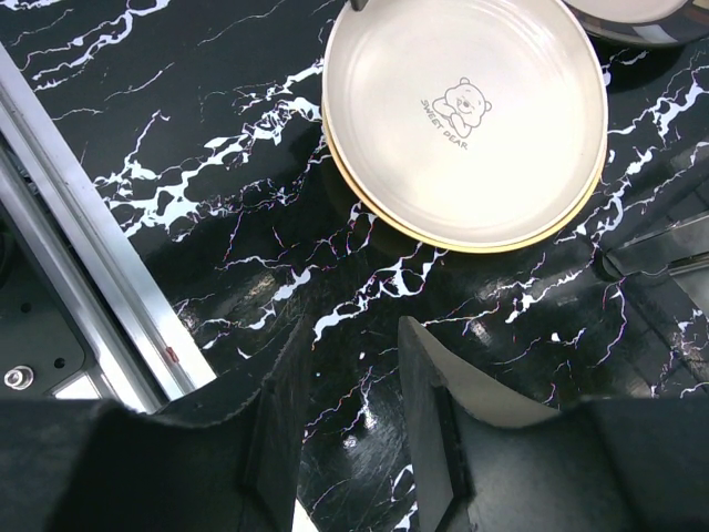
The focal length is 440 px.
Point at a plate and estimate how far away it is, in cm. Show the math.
Pixel: (466, 105)
Edge pixels: (329, 125), (606, 125)
Size in the image = 606 − 329 = 277 px
True size ≈ 18.6 cm
Depth = focal length × true size ÷ size in the image = 440 × 18.6 ÷ 277 = 29.5 cm
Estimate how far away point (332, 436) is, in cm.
26.8
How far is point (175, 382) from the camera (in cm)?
26.6
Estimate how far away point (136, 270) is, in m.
0.278
